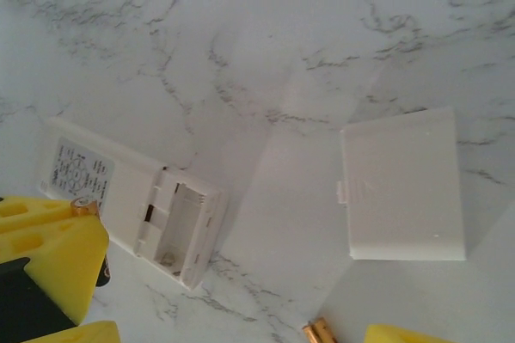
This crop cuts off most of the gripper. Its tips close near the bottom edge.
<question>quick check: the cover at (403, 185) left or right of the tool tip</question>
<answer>right</answer>
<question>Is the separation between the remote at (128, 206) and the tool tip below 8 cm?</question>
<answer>no</answer>
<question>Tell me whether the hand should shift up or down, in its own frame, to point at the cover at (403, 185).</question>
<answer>up</answer>
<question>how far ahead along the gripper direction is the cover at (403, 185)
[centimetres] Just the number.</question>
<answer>4.7</answer>
